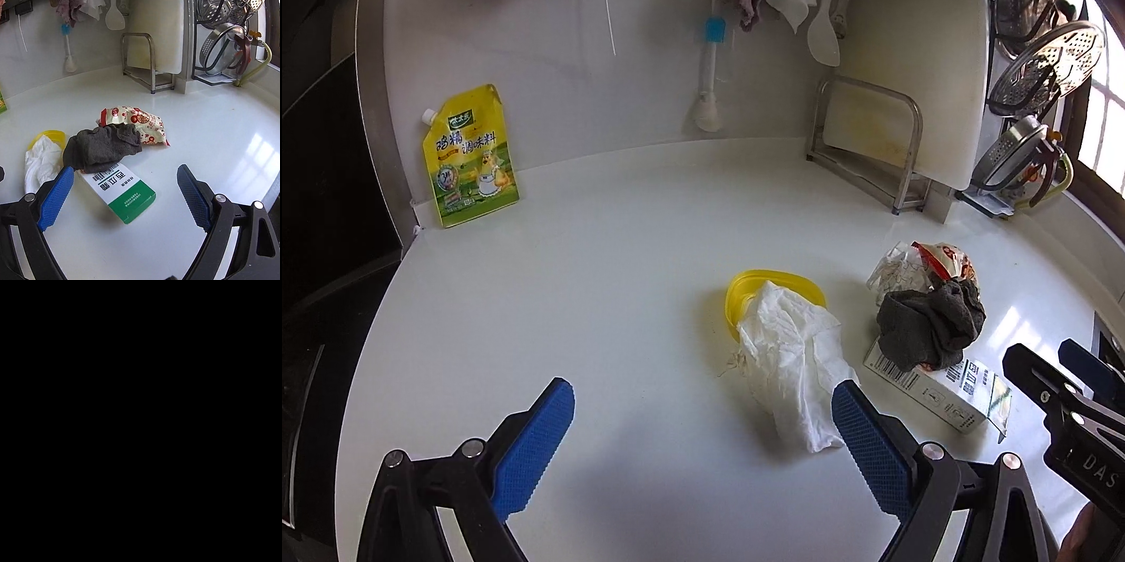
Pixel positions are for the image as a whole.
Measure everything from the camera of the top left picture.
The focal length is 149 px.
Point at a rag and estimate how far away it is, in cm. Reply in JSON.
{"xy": [105, 150], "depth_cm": 17.3}
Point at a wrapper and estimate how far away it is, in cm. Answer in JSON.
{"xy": [141, 123], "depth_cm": 21.8}
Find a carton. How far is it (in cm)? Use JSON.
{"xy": [124, 191], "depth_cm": 15.7}
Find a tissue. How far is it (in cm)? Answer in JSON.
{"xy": [42, 159], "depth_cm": 20.1}
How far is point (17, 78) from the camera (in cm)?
41.2
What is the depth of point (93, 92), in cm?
44.5
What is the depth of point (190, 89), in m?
0.394
